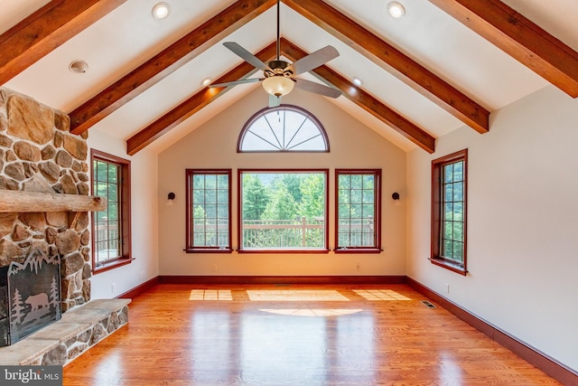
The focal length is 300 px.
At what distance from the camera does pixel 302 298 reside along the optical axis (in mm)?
4750

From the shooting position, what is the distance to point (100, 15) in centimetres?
241

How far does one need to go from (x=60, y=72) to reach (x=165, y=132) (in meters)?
1.89

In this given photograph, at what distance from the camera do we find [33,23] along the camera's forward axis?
2332 millimetres

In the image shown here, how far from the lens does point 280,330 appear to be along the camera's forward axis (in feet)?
11.7

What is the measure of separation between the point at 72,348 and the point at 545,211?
4.55 m

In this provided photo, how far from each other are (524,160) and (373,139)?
2871 mm

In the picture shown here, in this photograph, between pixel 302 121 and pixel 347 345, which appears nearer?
pixel 347 345

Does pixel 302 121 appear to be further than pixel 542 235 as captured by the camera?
Yes

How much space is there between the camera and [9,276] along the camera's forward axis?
2.62m

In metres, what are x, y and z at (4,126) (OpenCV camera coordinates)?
(-2.54, -0.59, 2.70)

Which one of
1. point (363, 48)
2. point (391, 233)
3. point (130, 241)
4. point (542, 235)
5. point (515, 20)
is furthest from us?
point (391, 233)

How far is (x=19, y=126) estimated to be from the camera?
2846 mm

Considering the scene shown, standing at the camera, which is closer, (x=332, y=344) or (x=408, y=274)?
(x=332, y=344)

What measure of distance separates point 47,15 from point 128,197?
9.39 ft

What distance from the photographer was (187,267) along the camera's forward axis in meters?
5.63

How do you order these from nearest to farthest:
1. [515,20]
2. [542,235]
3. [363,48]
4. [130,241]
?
[515,20], [542,235], [363,48], [130,241]

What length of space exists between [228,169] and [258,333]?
10.0 feet

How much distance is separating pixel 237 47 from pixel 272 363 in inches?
115

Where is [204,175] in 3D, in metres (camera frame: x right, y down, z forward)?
(-1.60, -0.32, 5.73)

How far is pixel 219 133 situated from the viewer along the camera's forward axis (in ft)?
18.5

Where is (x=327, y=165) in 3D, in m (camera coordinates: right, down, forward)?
(0.72, -0.51, 5.67)

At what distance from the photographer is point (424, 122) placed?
4445 mm
